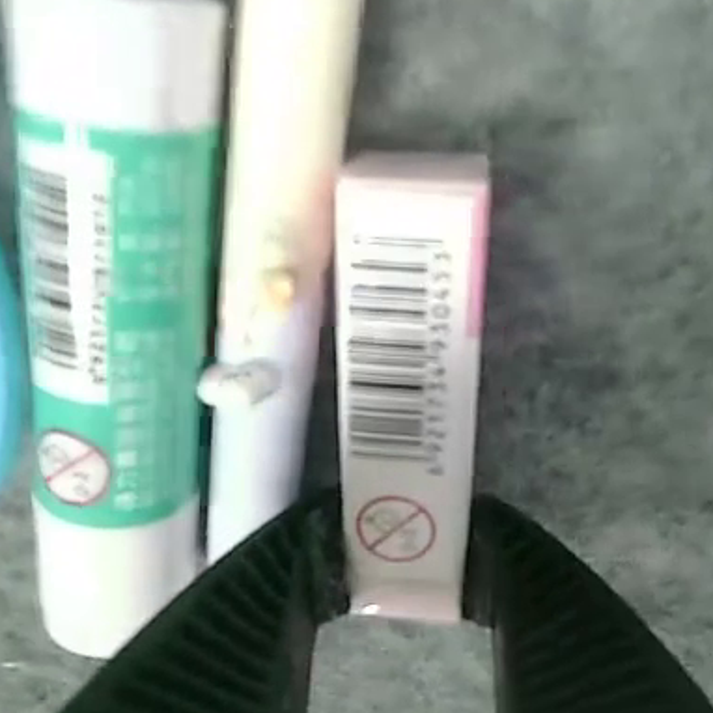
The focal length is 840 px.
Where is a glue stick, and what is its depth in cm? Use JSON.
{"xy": [112, 295], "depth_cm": 9.0}
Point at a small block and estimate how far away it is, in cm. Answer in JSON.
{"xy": [413, 349], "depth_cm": 9.3}
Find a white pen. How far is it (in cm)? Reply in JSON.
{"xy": [279, 219], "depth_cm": 9.2}
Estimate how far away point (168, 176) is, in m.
0.086
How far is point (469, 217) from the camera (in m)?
0.086
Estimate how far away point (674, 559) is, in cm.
12.4
